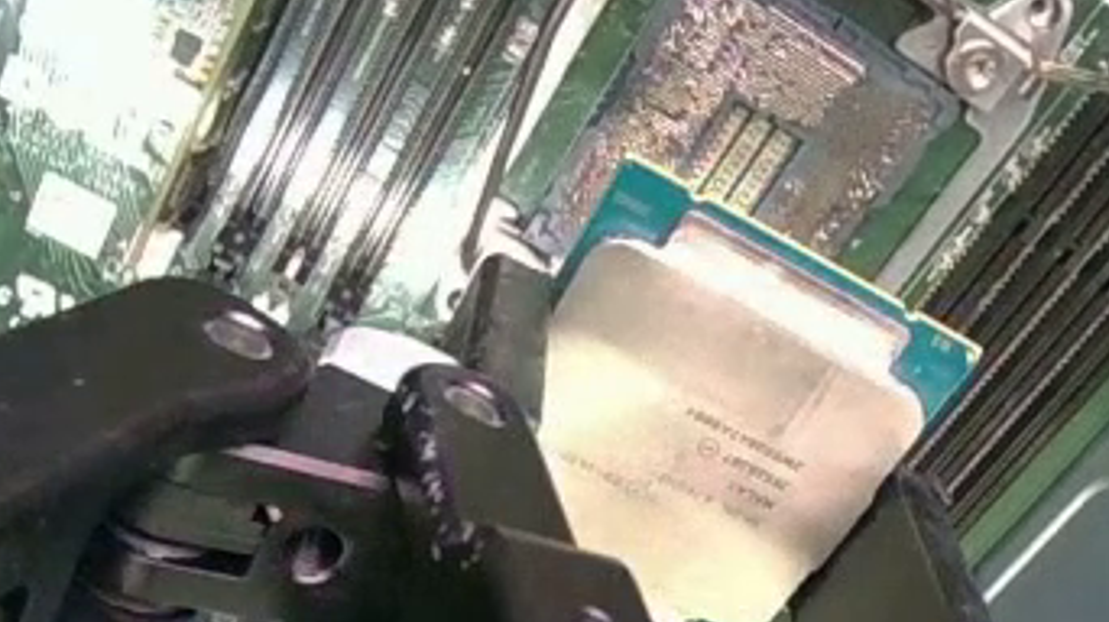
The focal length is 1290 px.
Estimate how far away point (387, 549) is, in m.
0.106
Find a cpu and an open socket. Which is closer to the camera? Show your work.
Cpu: at (721, 429), depth ~ 14.3 cm
Open socket: at (805, 79), depth ~ 21.1 cm
Comparison: 14.3 < 21.1
Closer to the camera: cpu
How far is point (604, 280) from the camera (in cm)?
13.4
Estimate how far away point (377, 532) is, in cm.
10.5
